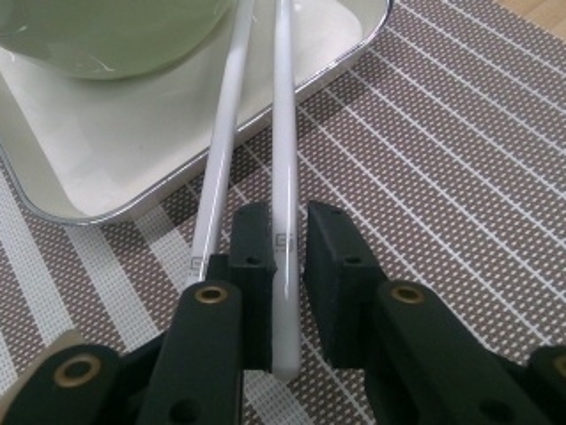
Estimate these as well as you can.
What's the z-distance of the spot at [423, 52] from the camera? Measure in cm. 15.2cm.
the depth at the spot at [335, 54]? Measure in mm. 152mm.
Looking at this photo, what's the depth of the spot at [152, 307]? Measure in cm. 12.1cm.
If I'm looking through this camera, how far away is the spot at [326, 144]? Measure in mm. 140mm.
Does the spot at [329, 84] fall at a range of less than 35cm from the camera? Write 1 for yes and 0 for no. 1
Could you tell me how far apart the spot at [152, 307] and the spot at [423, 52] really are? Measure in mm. 136mm.
